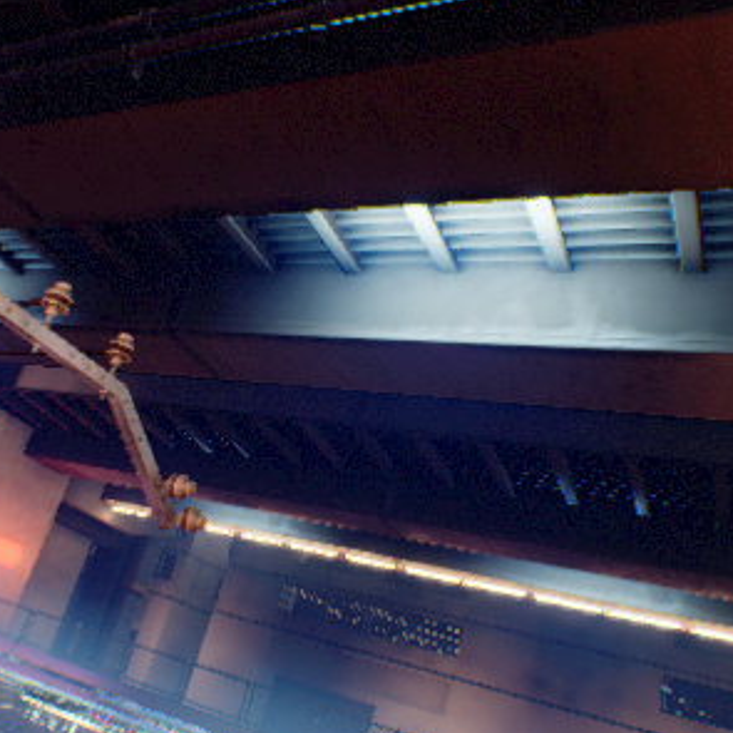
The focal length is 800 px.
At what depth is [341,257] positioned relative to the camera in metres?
13.4

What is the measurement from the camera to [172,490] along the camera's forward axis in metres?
4.63

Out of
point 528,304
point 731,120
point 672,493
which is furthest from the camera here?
point 672,493

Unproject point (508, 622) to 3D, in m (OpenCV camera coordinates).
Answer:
(7.11, 13.33, 42.38)

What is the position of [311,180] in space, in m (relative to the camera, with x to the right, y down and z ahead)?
(-0.70, -2.24, 9.56)

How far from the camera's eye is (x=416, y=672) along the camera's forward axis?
141 ft

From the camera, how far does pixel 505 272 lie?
41.7 ft

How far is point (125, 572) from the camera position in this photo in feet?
128

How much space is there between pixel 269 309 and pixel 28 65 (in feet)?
18.4

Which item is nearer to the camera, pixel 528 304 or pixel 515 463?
pixel 528 304

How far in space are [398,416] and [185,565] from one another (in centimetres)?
3443

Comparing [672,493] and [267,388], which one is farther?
[267,388]

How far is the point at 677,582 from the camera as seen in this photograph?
21.6 metres

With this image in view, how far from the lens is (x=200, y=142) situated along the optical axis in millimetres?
9404

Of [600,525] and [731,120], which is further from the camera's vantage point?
[600,525]

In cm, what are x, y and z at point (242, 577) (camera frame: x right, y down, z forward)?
(-800, 1329, 4931)

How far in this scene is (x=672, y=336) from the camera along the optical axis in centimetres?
1121

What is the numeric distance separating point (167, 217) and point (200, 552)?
44557 mm

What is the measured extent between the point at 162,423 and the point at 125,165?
18.4 metres

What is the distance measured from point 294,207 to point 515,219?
3.61 meters

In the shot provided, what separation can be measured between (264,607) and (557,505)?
3004 centimetres

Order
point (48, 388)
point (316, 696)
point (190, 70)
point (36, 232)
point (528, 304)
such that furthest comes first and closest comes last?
1. point (316, 696)
2. point (48, 388)
3. point (36, 232)
4. point (528, 304)
5. point (190, 70)

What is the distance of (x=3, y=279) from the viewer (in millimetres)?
17950
